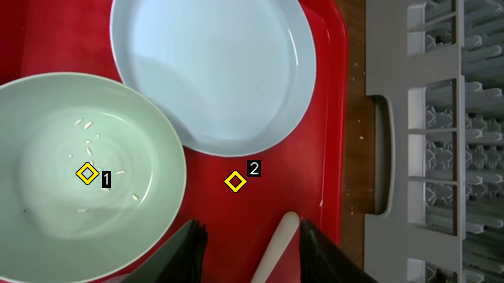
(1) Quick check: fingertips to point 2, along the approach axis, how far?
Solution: 129 millimetres along the approach axis.
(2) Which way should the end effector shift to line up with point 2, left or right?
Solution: Easy: left.
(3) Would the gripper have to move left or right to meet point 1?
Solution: Confirmed: left.
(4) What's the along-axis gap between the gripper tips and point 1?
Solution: 84 millimetres in the pointing direction.
